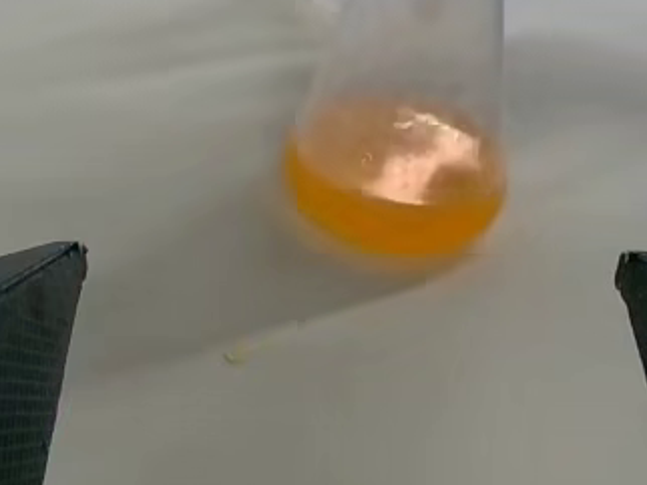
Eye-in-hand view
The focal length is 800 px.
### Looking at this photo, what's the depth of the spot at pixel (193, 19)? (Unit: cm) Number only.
39.0

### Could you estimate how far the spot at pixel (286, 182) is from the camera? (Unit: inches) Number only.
11.2

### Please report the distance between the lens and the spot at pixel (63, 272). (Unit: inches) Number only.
3.6

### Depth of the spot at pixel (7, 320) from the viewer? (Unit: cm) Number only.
7.4

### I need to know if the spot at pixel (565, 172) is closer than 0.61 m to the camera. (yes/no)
Yes

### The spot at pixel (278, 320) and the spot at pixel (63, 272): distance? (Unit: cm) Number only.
14.1

